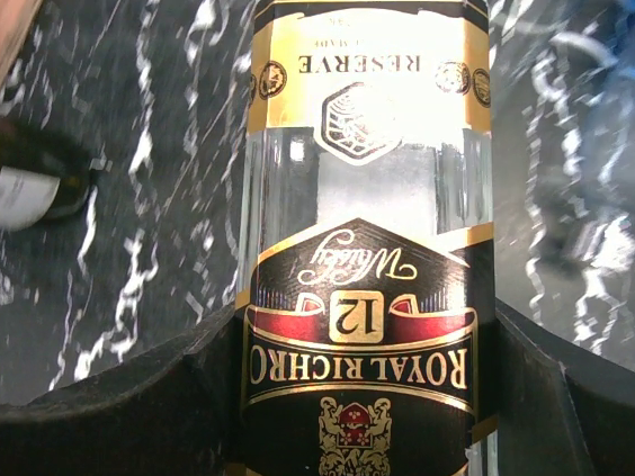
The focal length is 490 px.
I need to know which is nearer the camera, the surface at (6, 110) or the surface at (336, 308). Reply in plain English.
Comparing the surface at (6, 110) and the surface at (336, 308), the smaller distance from the camera belongs to the surface at (336, 308).

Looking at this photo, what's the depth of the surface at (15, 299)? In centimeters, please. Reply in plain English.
The distance from the camera to the surface at (15, 299) is 38.9 cm.

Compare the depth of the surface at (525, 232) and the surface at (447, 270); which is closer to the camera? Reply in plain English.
For the surface at (525, 232) versus the surface at (447, 270), closer to the camera is the surface at (447, 270).

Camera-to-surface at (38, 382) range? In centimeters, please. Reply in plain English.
The distance between the camera and the surface at (38, 382) comes out to 38.1 cm.

